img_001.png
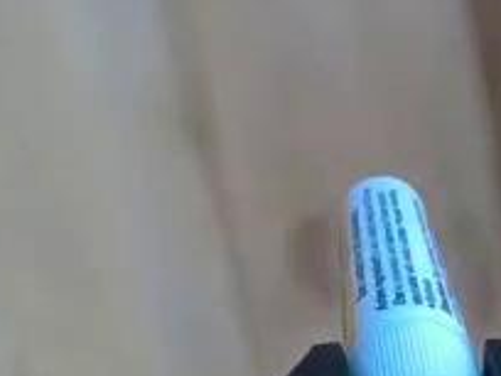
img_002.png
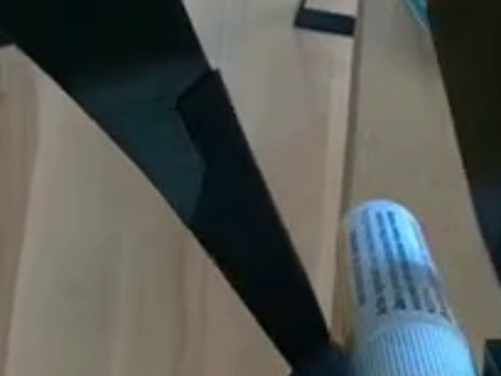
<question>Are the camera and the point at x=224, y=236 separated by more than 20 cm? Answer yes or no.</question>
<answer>No.</answer>
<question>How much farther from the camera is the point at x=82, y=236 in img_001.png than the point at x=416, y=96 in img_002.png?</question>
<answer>4.0 cm.</answer>
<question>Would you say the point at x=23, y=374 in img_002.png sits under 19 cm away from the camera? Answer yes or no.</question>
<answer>No.</answer>
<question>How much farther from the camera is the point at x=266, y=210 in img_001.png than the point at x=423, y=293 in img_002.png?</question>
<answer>16.3 cm.</answer>
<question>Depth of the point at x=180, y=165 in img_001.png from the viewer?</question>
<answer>About 27.7 cm.</answer>
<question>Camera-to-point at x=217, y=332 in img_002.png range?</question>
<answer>About 36.9 cm.</answer>
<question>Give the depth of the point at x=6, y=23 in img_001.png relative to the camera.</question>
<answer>About 27.8 cm.</answer>
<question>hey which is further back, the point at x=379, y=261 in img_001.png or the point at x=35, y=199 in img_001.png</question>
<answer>The point at x=35, y=199 in img_001.png.</answer>
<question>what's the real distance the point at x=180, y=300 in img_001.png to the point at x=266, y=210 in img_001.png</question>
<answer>About 4.5 cm.</answer>
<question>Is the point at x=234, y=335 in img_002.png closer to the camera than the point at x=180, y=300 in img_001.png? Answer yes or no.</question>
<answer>No.</answer>
